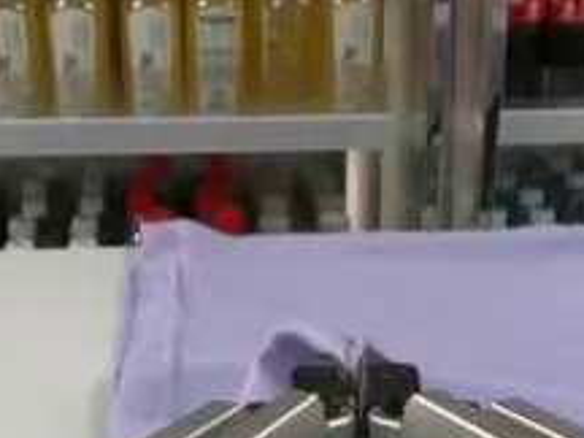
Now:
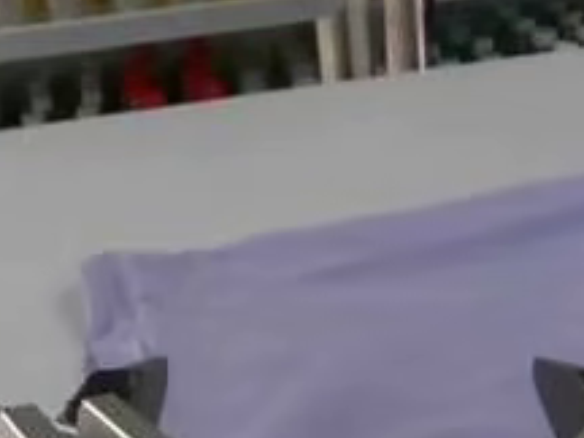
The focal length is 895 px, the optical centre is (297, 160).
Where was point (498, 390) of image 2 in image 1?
out of view
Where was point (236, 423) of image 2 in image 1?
out of view
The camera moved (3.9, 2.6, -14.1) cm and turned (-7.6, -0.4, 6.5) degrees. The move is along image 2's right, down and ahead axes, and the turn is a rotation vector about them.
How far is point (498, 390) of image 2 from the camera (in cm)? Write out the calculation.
In image 1: out of view, so can't triangulate
Estimated depth ≈ 31.2 cm
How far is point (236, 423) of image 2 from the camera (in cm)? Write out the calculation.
In image 1: out of view, so can't triangulate
Estimated depth ≈ 30.8 cm
